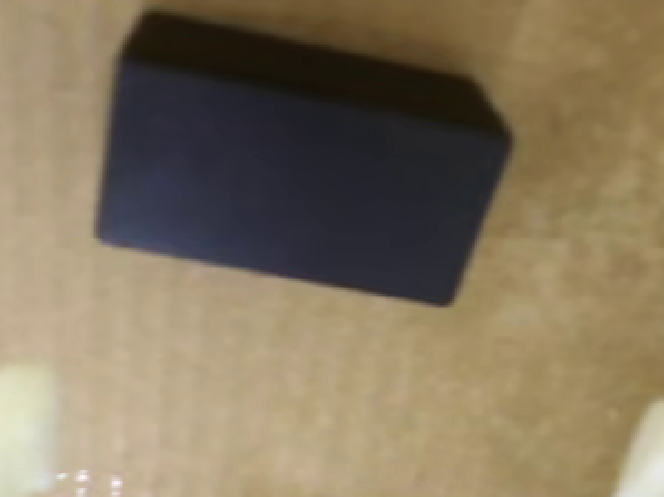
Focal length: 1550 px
Time since the recording started: 139 seconds.
How long ago did the recording start?
The recording started 139 seconds ago.
Please tell me how long the block seen at (300, 158) is.
3.4 cm
What things can be seen in this photo? Give them as a JSON array of short strings.
["dark rectangular block", "light brown surface", "pale shape at the lower left edge", "pale shape at the lower right edge"]
How far from the camera would you say the block seen at (300, 158) is?
13.3 cm
What colour is the surface that fills the background?
The surface is light brown.
Would a 5 cm slot accommodate the block seen at (300, 158) widthwise?
Yes
How many fluid ounces are there in two US cups?
There are 16 US fluid ounces in two US cups.
How should a gripper pick up the biggest object lying on the surface?
Line the jaws up with its two long, parallel sides and close them gently across its narrower width before lifting.
